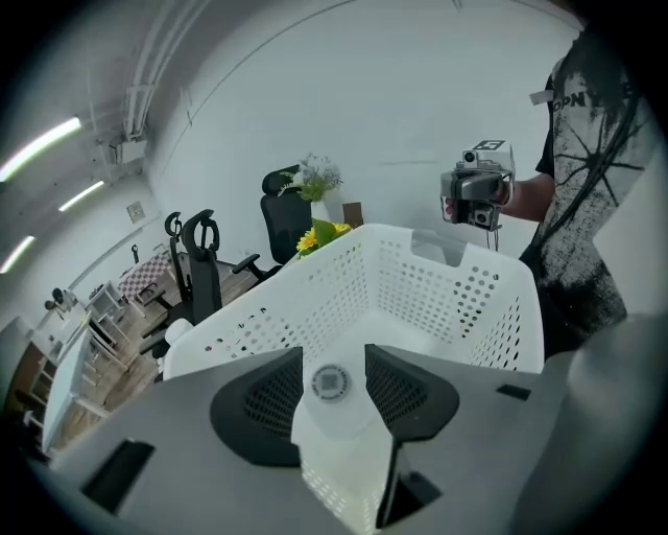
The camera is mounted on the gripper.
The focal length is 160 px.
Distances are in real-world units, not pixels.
Measured point to point, point <474, 262> and point <442, 351> are 185 mm apart.
The estimated distance from point <242, 158> to point <228, 280> is 1849 mm.
The 3D distance between point <383, 321> and point <269, 221> comes to 1153 mm.
Point <259, 147> appears at a camera distance of 1013 mm.
Measured from the camera, point <474, 262> is 173 mm away.
Of point <269, 221> and point <383, 321>, the lower depth value goes to point <383, 321>.
The distance from the camera to point <442, 351> is 250 mm.
Between point <242, 158> and point <228, 280>, the one closer to the camera is point <242, 158>.
